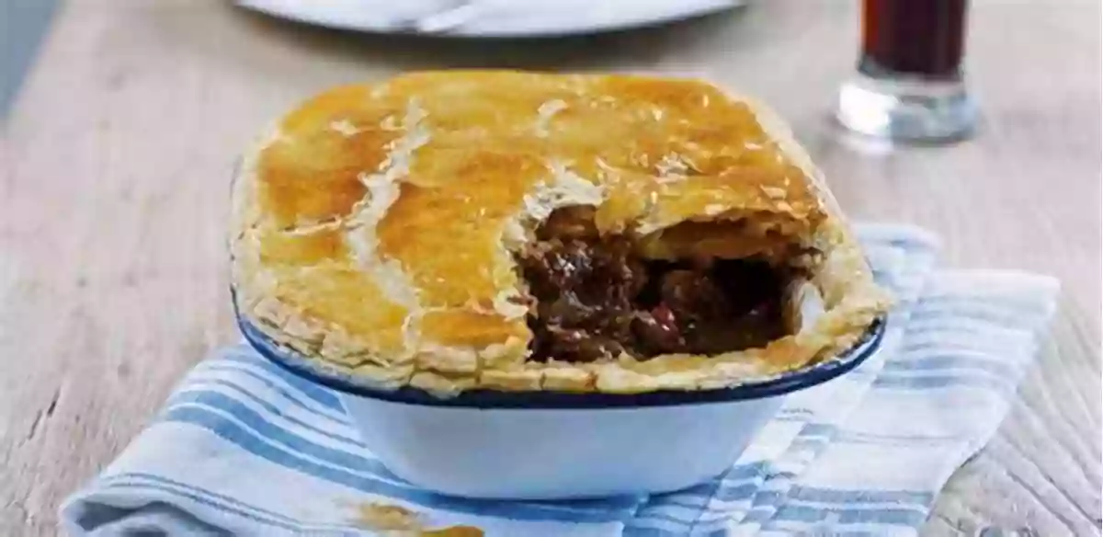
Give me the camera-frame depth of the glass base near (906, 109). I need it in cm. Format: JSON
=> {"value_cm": 95.5}
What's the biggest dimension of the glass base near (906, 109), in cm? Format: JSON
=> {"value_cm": 5.7}
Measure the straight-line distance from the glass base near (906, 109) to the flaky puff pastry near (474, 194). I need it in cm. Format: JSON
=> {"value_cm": 32.4}
